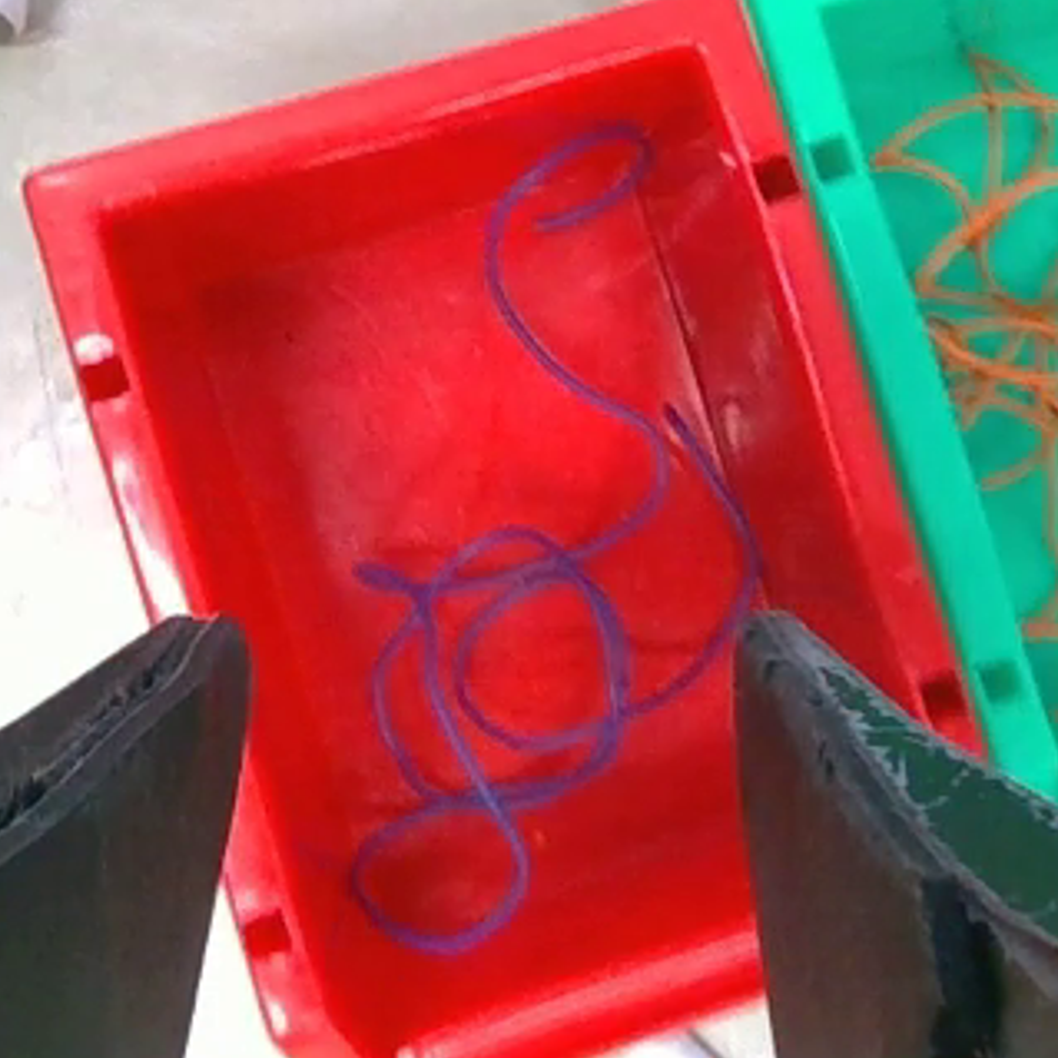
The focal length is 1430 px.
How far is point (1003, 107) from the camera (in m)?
0.314
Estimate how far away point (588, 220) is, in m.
0.307
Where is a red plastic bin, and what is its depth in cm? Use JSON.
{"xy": [326, 393], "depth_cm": 29.9}
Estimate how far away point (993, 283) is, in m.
0.305
